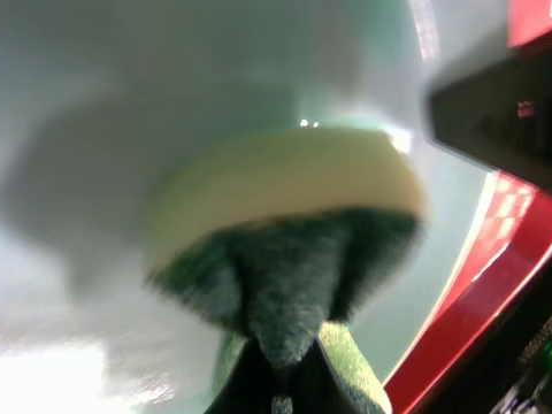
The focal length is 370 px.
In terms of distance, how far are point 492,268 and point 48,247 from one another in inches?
7.92

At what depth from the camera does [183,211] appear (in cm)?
8.5

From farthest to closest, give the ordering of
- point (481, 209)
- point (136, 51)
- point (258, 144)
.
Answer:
point (481, 209), point (258, 144), point (136, 51)

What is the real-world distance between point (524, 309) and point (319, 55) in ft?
0.770

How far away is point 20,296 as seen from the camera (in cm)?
7.7

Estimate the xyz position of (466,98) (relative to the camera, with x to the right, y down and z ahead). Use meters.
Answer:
(0.049, -0.028, 0.094)

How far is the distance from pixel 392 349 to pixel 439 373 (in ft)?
0.101

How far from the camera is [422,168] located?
12.9cm

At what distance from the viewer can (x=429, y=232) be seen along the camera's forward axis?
0.485 ft

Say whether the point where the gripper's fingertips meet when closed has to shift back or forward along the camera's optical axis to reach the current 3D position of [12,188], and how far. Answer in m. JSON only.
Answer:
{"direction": "back", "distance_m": 0.027}

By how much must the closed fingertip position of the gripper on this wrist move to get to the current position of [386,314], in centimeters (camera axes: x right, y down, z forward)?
(4.5, 1.1, 6.0)

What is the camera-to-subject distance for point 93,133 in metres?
0.072

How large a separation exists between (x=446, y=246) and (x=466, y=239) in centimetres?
1.5

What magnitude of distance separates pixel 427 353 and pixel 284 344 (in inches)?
5.34

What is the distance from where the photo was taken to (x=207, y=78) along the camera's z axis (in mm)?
79

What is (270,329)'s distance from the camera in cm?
8.0

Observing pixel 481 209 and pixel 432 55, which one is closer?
pixel 432 55

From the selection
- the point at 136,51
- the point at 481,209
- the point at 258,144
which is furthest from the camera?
the point at 481,209

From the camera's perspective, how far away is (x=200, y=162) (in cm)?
8.6

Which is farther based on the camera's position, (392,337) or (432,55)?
(392,337)

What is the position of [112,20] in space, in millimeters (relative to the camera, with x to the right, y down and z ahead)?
(-29, -33, 66)

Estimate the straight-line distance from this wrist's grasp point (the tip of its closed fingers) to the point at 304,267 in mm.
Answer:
23

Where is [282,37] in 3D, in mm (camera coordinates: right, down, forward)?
(1, -38, 84)

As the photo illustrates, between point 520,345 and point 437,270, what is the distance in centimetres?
12.3

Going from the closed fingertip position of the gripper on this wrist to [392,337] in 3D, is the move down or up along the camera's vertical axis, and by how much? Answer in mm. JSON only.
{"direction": "down", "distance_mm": 24}

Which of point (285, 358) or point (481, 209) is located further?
point (481, 209)

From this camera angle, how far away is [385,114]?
11.0cm
